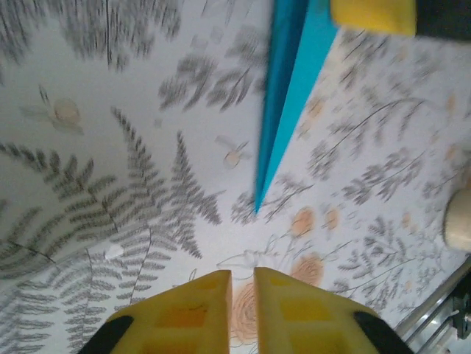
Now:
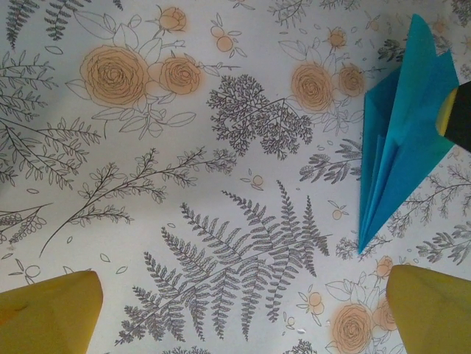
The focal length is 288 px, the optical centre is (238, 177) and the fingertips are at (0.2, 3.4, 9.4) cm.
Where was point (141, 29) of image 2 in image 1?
out of view
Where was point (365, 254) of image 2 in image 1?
[276, 210]
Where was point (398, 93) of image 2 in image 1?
out of view
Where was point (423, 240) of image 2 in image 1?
[352, 178]
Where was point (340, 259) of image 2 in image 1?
[238, 226]
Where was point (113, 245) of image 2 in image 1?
out of view
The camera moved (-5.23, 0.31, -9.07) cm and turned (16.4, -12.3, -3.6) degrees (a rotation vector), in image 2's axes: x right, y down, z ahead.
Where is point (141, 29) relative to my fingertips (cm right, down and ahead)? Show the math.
Same point in image 1: out of view, so can't triangulate
Depth ≈ 18.9 cm
Right of the camera = (x - centre x) × depth / focal length = (141 - 238) × 18.9 / 288 = -6.4 cm
Down from the camera = (y - centre y) × depth / focal length = (29 - 177) × 18.9 / 288 = -9.7 cm
Offset = (right, down, depth) - fingertips = (-6.4, -9.7, 18.9) - (0.2, 3.4, 9.4) = (-6.6, -13.1, 9.5) cm
Would closing now pinch that exact spot? no
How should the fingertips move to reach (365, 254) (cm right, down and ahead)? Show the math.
Same point in image 1: (276, 210)
Lens distortion: small
Without the rotation = (276, 210) rotated by (-16.4, 12.3, 3.6) degrees = (343, 309)
Shift in y = 309 - 254 = 55 px
Pixels from centre = 309 - 177 = 132 px
Depth = (focal length × move down - pixels from centre × move ahead) / shift = (288 × 0.31 - 132 × (-9.07)) / 55 = (89.28 - (-1197.24)) / 55 = 1286.52 / 55 = 23.4 cm
Right of the camera = (x - centre x) × depth / focal length = (365 - 238) × 23.4 / 288 = 10.3 cm
Down from the camera = (y - centre y) × depth / focal length = (254 - 177) × 23.4 / 288 = 6.3 cm
Offset = (right, down, depth) - fingertips = (10.3, 6.3, 23.4) - (0.2, 3.4, 9.4) = (10.1, 2.9, 14.0) cm
Would closing now pinch that exact spot? no
